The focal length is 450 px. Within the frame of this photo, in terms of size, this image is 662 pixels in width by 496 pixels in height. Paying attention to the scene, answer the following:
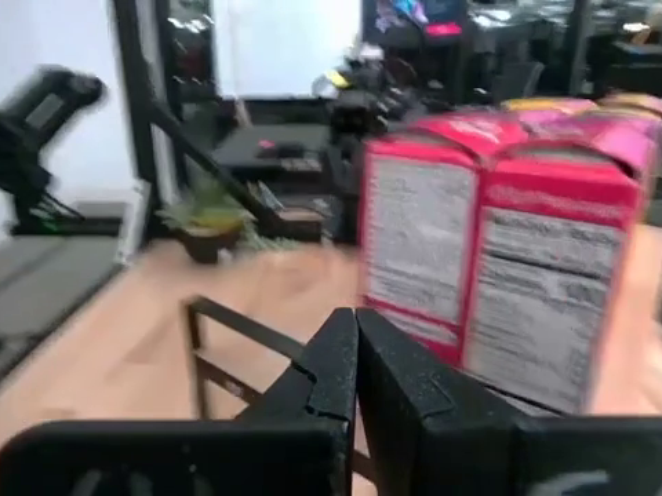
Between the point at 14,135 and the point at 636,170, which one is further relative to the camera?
the point at 14,135

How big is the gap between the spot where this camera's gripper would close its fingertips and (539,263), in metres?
0.062

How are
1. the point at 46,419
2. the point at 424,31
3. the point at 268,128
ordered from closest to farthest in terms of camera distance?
the point at 46,419
the point at 424,31
the point at 268,128

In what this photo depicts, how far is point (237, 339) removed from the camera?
0.260 meters

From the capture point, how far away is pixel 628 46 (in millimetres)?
2172

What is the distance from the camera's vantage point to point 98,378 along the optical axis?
1.460 ft

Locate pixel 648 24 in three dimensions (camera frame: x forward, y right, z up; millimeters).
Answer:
(2462, 1718, 1213)

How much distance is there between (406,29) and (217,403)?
3.975 feet

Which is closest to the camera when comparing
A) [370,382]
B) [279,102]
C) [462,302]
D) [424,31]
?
[370,382]

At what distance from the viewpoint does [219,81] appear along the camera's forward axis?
3.358 meters

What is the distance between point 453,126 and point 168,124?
2.175 feet

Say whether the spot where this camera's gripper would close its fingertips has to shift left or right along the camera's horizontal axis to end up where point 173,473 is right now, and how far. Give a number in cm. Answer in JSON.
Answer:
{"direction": "left", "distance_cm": 1.9}

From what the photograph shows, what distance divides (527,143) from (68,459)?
5.72 inches

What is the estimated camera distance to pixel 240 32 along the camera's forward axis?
3.200 metres

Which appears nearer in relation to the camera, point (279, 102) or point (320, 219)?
point (320, 219)

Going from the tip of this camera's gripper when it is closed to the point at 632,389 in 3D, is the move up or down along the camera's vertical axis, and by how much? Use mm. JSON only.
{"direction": "down", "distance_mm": 52}

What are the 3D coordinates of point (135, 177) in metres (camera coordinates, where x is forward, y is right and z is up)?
(0.757, -0.336, 0.122)

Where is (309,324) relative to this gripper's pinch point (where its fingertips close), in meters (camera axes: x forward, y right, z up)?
(0.436, -0.033, -0.074)

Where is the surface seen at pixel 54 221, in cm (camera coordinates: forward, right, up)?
(82.2, -52.3, 5.1)

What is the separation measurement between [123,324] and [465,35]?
40.95 inches

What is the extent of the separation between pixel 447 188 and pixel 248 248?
2.081 ft

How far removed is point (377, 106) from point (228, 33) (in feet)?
10.114

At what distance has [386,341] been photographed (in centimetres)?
8.5

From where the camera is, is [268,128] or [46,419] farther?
[268,128]

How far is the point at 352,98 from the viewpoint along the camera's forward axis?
1.825 ft

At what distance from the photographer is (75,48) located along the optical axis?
218.4cm

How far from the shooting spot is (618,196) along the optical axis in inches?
4.63
